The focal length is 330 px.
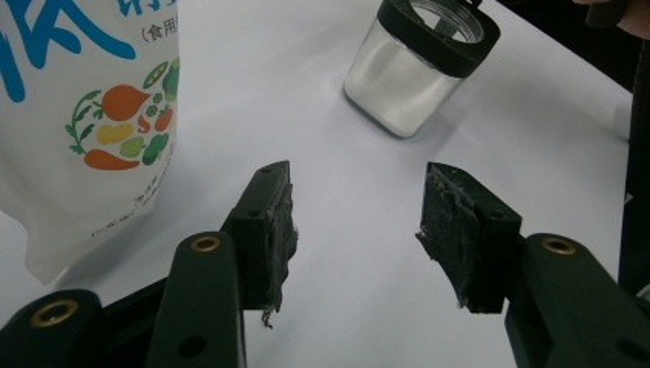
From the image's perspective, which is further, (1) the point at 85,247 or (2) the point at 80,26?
(1) the point at 85,247

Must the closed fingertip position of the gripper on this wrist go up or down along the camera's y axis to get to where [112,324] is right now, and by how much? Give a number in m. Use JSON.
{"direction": "down", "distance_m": 0.020}

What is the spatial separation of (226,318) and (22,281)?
135 millimetres

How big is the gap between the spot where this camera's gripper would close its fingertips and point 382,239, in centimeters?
9.6

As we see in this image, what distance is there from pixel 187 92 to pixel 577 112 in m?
0.42

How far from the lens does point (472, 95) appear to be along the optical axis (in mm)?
329

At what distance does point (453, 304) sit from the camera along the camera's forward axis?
19.2 cm

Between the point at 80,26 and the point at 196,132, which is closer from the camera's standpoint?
the point at 80,26

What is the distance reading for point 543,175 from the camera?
0.29m

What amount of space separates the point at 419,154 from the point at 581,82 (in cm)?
34.5

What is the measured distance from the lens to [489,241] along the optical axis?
0.243ft

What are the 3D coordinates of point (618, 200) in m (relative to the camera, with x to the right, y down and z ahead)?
(0.282, 0.016, 0.314)

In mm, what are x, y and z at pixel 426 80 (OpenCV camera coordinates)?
(67, -67, 215)

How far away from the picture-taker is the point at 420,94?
22.4 cm

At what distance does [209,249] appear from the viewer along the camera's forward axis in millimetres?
69

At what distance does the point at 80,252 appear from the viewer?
140 mm

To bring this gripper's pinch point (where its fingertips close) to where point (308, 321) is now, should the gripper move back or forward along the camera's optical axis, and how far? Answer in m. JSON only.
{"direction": "forward", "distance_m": 0.048}

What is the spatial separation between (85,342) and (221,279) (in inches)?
0.86

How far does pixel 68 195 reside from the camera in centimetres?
11.1

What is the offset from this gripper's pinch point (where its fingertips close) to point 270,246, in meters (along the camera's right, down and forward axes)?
(-0.023, 0.008, -0.035)

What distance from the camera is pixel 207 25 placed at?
0.26 m

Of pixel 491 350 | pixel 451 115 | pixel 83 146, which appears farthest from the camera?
pixel 451 115

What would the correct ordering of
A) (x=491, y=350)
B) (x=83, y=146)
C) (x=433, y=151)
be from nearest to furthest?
1. (x=83, y=146)
2. (x=491, y=350)
3. (x=433, y=151)

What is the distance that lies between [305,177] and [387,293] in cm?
8.4

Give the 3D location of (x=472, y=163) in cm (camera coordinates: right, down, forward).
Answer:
(12.3, -1.6, 27.2)

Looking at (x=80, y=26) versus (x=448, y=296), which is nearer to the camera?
(x=80, y=26)
